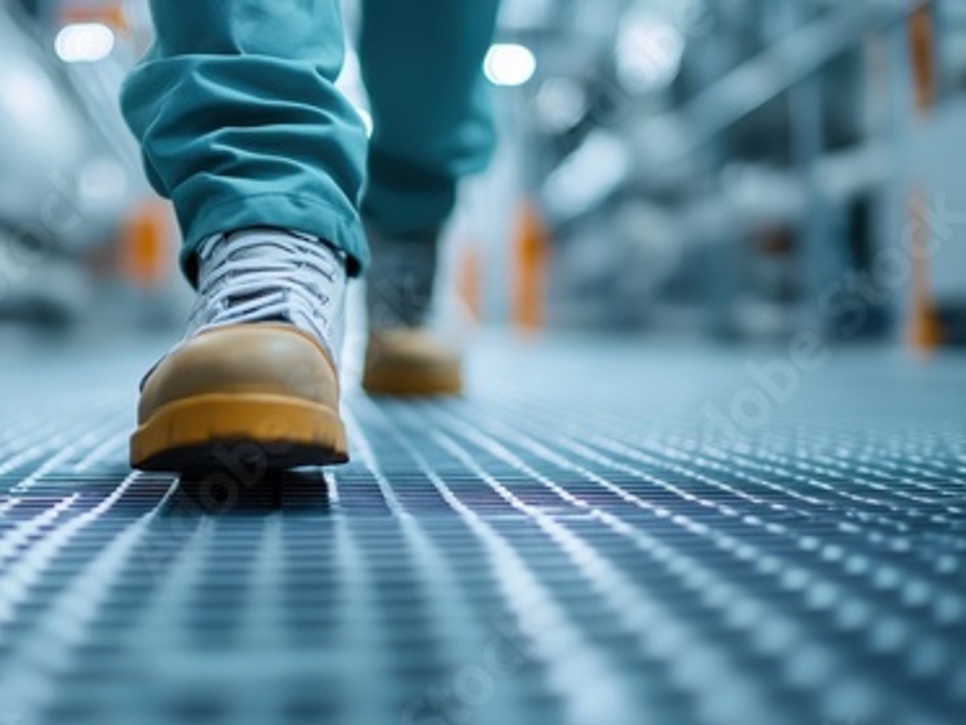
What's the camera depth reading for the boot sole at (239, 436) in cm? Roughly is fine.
91 centimeters
